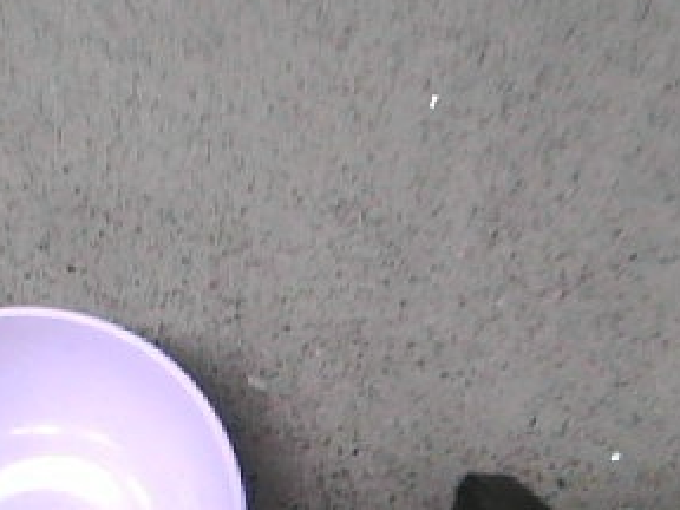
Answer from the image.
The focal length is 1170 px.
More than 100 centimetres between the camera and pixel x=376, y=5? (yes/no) No
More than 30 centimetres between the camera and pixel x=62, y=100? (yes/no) Yes
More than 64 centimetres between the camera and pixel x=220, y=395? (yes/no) No
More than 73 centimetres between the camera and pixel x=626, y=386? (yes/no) No
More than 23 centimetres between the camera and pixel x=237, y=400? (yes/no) Yes
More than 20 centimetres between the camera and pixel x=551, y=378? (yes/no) Yes
